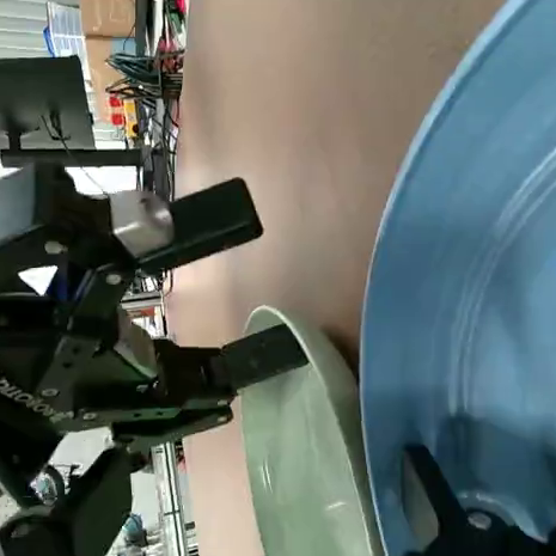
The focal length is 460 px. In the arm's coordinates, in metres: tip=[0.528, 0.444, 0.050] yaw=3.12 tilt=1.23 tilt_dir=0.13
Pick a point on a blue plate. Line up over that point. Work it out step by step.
Blue plate: at (518, 343)
Where the gripper would land: (342, 435)
Offset right in the image ≈ 0.046 m
Offset up in the image ≈ 0.049 m
Image right, in the arm's axes = (cos(yaw), sin(yaw)) = (cos(3.12), sin(3.12)) = (-1.000, 0.022)
Image up, in the arm's axes = (-sin(yaw), cos(yaw)) = (-0.022, -1.000)
Move = offset right · image right + offset up · image up = 0.046 · (-1.000, 0.022) + 0.049 · (-0.022, -1.000) = (-0.047, -0.048) m
Goal = tip + move = (0.528, 0.444) + (-0.047, -0.048) = (0.481, 0.396) m
Length of the move = √((-0.047)² + (-0.048)²) = 0.067 m
Lined up before moving (within 0.02 m)? 0.067 ≥ 0.02, so no
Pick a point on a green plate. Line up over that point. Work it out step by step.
Green plate: at (300, 419)
Where the gripper would land: (342, 435)
Offset right in the image ≈ -0.100 m
Offset up in the image ≈ -0.053 m (measured parallel to the ground, though from here the point appears above the landing spot)
Image right, in the arm's axes = (cos(yaw), sin(yaw)) = (cos(3.12), sin(3.12)) = (-1.000, 0.022)
Image up, in the arm's axes = (-sin(yaw), cos(yaw)) = (-0.022, -1.000)
Move = offset right · image right + offset up · image up = -0.100 · (-1.000, 0.022) + (-0.053) · (-0.022, -1.000) = (0.101, 0.051) m
Goal = tip + move = (0.528, 0.444) + (0.101, 0.051) = (0.629, 0.495) m
Length of the move = √(0.101² + 0.051²) = 0.113 m
Lined up before moving (within 0.02 m)? 0.113 ≥ 0.02, so no
